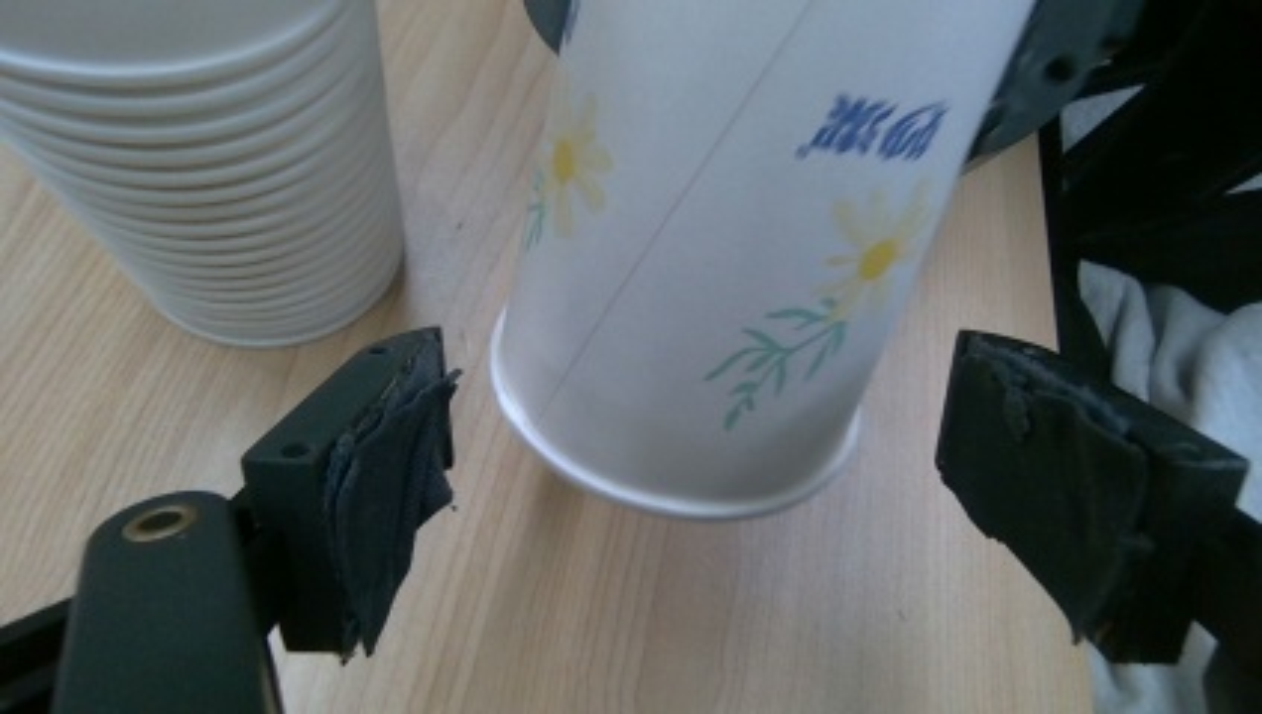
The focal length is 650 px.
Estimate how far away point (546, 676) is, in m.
0.159
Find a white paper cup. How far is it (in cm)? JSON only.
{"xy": [760, 132], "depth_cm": 7.2}
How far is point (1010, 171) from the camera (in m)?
0.280
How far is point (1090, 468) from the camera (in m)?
0.069
